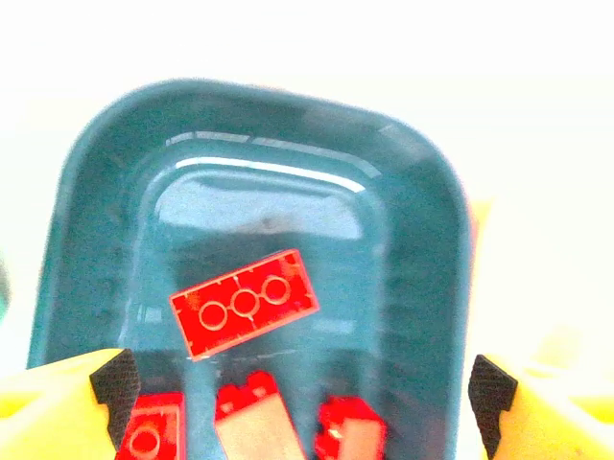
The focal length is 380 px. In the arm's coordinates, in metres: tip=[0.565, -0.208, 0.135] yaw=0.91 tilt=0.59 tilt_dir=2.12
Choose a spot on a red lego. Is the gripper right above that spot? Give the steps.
Red lego: at (226, 310)
Going straight down, the gripper lands at: (259, 321)
Offset right in the picture ~ -0.016 m
Offset up in the picture ~ 0.006 m
Picture right, in the arm's axes = (cos(yaw), sin(yaw)) = (cos(0.91), sin(0.91)) = (0.614, 0.790)
Picture up, in the arm's axes = (-sin(yaw), cos(yaw)) = (-0.790, 0.614)
Move = offset right * picture right + offset up * picture up = -0.016 * (0.614, 0.790) + 0.006 * (-0.790, 0.614) = (-0.015, -0.009) m
Goal = tip + move = (0.565, -0.208) + (-0.015, -0.009) = (0.550, -0.217) m
Length of the move = sqrt((-0.015)**2 + (-0.009)**2) = 0.017 m
Lined up (within 0.02 m)? 0.017 < 0.02, so yes
